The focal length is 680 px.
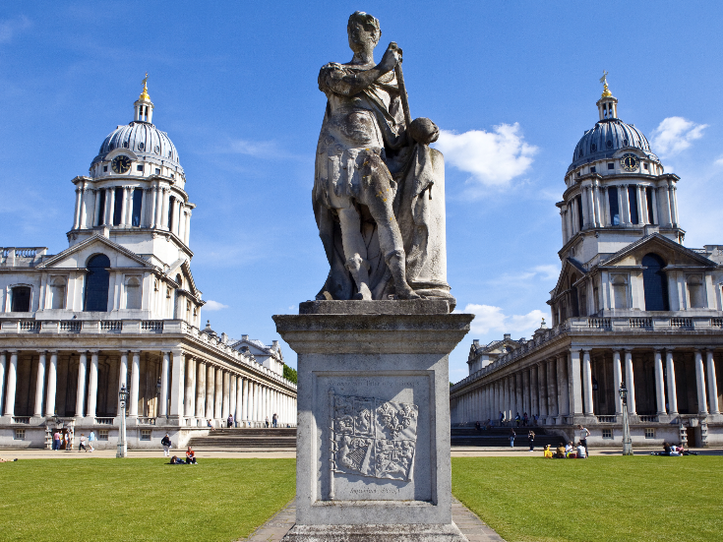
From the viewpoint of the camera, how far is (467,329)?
5650 mm

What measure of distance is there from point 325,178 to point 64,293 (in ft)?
199

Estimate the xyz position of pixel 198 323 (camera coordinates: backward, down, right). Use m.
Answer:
(-74.44, 5.70, -17.86)

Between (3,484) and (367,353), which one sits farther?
(3,484)

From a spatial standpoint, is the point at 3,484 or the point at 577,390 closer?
the point at 3,484

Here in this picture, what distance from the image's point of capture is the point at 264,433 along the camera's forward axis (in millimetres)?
52938

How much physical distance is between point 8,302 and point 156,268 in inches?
624

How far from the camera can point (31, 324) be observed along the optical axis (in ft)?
182

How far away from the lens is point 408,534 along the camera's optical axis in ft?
17.6

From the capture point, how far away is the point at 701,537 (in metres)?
9.97

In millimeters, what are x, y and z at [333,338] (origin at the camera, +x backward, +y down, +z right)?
(-5707, 572, -231)

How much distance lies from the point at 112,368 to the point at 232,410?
14.7 metres

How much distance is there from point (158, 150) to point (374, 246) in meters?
67.1

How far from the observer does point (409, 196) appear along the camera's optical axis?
6.43 metres

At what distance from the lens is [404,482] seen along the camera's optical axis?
5.57 m

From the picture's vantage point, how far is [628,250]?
58.3m

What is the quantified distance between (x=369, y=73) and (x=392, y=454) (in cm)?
353

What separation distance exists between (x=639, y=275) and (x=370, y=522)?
58.4 metres

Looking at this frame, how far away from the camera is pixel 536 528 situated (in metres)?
10.5

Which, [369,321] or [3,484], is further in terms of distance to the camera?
[3,484]

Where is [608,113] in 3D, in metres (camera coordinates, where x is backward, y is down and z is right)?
(-71.89, -16.91, 26.53)

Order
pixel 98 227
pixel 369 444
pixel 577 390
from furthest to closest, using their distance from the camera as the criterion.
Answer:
pixel 98 227, pixel 577 390, pixel 369 444

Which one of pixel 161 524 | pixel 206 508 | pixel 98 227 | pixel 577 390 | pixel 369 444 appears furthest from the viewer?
pixel 98 227
